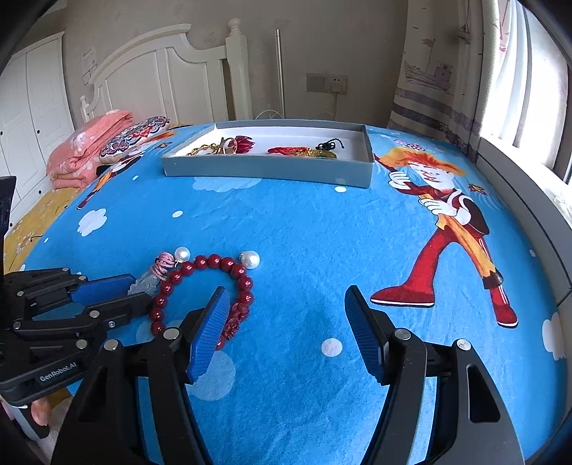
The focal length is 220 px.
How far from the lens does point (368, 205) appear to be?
0.717ft

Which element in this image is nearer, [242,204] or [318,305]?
[318,305]

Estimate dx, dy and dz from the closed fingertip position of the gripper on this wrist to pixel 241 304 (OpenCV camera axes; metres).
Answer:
(-0.031, 0.008, 0.009)

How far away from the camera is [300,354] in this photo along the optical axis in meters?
0.119

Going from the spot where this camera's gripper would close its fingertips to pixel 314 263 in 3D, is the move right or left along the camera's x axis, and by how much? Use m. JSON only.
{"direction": "right", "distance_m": 0.020}

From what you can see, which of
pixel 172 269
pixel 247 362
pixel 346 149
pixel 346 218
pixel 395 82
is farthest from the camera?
pixel 395 82

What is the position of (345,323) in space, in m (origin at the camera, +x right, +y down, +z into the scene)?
(0.038, 0.056, 0.132)

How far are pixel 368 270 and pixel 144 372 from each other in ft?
0.517

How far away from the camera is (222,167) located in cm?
26.5

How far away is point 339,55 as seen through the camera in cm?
67.5

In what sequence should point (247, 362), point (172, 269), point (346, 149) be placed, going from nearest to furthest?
point (247, 362) < point (172, 269) < point (346, 149)

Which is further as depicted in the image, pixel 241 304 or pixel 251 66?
pixel 251 66

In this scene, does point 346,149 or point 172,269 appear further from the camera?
point 346,149

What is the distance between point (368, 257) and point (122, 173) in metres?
0.468

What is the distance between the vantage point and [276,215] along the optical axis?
213 mm

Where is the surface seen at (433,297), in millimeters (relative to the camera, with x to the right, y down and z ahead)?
(111, 46, 136)

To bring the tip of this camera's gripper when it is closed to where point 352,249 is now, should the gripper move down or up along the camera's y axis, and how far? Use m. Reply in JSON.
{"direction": "up", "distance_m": 0.026}

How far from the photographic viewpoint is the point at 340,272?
0.162 meters

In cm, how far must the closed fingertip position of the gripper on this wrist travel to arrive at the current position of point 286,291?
2.3

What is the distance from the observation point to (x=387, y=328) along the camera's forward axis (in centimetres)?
7.8

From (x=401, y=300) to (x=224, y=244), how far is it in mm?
151

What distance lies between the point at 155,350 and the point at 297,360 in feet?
0.271

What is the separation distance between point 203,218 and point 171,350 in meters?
0.168

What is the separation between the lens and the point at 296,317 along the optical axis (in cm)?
13.7

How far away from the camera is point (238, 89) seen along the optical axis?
2.690 ft

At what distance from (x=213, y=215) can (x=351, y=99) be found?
0.895 m

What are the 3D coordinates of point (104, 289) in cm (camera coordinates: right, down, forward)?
(-14.4, 4.1, 12.5)
